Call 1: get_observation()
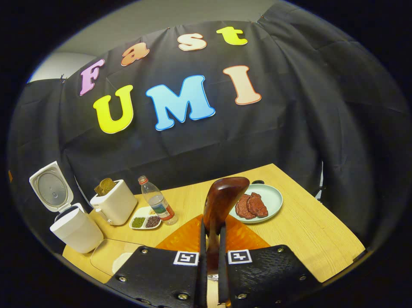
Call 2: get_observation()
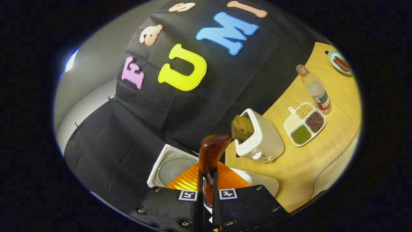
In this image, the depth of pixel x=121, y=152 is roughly 63cm.
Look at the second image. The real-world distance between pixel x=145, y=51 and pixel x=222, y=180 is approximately 92cm.
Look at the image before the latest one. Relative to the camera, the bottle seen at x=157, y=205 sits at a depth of 41cm.
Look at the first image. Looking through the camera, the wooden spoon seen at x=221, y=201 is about 9cm away.
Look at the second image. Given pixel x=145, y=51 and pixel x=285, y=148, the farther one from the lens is pixel x=145, y=51.
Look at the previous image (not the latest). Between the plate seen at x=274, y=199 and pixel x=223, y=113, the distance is 56cm.
